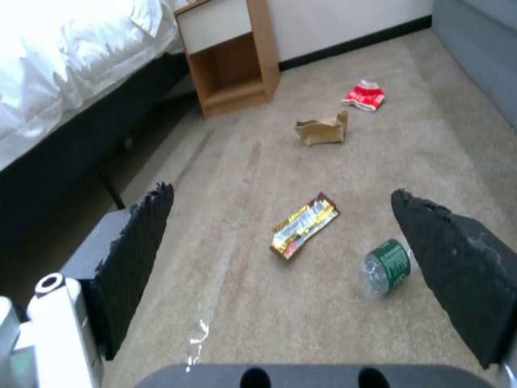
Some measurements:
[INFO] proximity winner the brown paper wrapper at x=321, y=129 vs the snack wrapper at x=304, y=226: the snack wrapper
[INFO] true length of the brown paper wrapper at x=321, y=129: 6.6 inches
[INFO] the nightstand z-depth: 64.0 inches
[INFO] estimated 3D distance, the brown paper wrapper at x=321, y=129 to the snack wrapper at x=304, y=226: 13.7 inches
